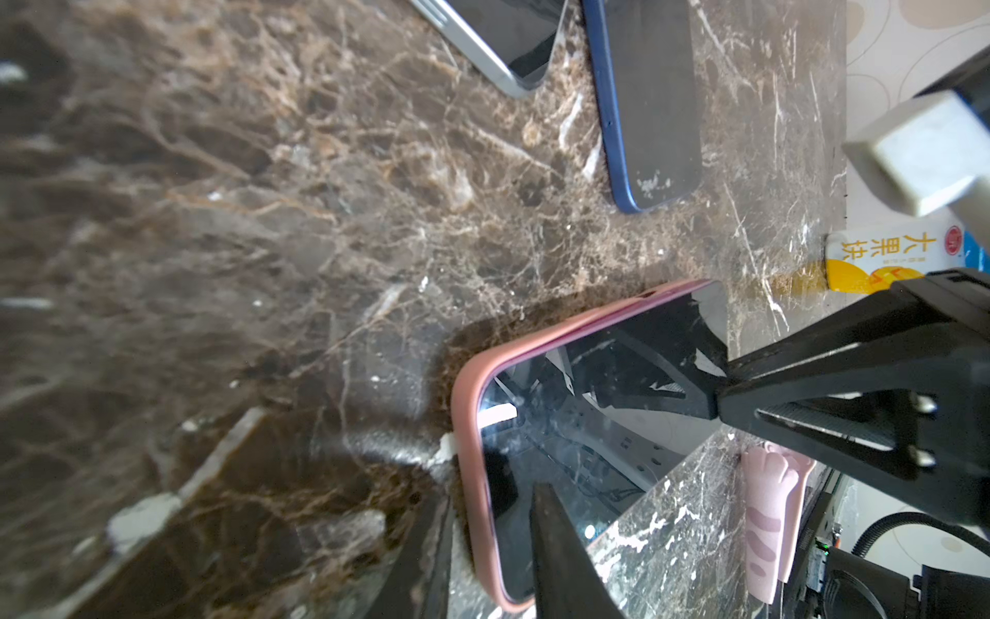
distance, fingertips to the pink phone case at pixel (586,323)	6.1 centimetres
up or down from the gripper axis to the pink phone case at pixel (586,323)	up
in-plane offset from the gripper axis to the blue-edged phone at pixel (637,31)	6.1 centimetres to the right, then 11.9 centimetres up
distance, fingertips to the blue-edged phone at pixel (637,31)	17.1 centimetres
